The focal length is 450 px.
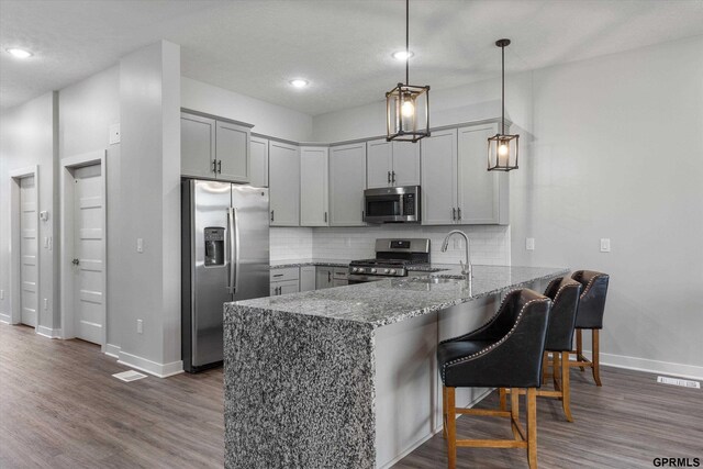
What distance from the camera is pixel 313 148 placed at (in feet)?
19.3

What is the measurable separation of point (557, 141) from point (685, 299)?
182 centimetres

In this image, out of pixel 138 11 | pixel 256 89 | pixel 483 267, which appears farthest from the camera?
pixel 256 89

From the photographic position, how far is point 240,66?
4535 millimetres

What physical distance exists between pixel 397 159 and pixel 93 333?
395 centimetres

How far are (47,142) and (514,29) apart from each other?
5.35 meters

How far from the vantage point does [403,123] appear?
250 cm

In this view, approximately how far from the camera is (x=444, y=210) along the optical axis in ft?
16.1

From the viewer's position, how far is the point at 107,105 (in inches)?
186

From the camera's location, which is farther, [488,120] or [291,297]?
[488,120]

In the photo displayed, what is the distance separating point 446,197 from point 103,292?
3.74 meters

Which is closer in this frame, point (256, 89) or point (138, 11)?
point (138, 11)

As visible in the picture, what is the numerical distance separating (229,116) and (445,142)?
2.50 metres

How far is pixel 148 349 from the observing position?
13.5 feet

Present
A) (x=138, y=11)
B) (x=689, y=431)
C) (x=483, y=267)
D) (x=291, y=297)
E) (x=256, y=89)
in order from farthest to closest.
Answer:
(x=256, y=89), (x=483, y=267), (x=138, y=11), (x=689, y=431), (x=291, y=297)

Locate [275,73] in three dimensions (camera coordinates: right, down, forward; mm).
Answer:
(-799, -1689, 4734)

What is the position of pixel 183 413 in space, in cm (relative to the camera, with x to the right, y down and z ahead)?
(-115, 123, 311)

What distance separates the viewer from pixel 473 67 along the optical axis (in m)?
4.58

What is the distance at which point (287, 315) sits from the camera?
199 centimetres

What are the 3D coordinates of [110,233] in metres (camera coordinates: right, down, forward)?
(-2.49, -0.01, 4.68)

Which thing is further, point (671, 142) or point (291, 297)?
point (671, 142)

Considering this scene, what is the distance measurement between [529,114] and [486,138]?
21.2 inches

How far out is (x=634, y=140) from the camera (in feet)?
13.6
